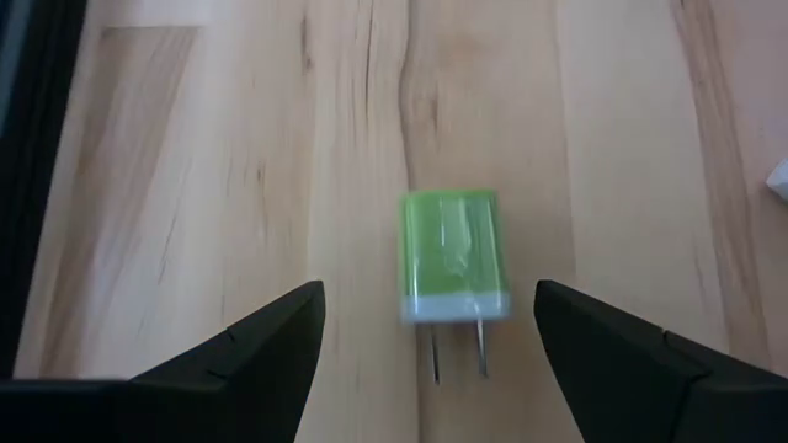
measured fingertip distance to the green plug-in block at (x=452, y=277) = 1.2 centimetres
